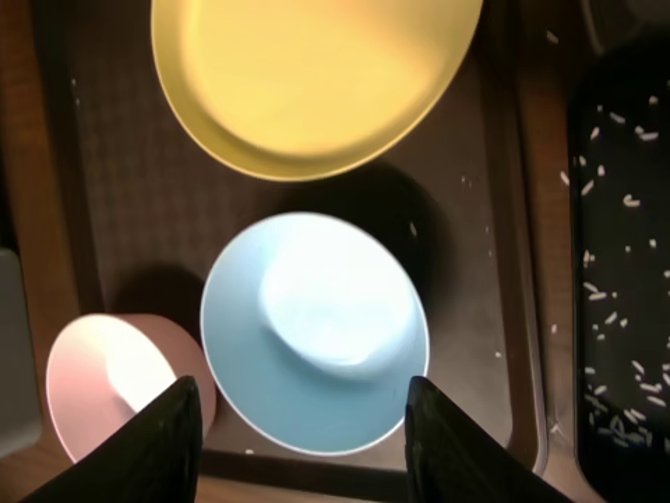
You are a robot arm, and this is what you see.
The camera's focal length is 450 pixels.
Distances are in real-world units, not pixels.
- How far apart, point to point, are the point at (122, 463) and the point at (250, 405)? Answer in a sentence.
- Measured point to point, the point at (122, 463) and the point at (250, 405) are 7.2 inches apart.
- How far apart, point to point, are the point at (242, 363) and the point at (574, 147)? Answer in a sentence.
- Measured point to point, the point at (242, 363) and the point at (574, 147) are 7.8 inches apart.
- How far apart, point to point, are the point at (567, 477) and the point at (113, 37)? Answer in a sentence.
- Measured point to point, the point at (567, 477) and the point at (113, 37) are 14.7 inches apart.
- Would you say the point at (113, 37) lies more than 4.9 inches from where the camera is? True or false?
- true
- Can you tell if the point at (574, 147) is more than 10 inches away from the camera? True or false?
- false
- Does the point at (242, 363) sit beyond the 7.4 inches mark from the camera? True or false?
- true
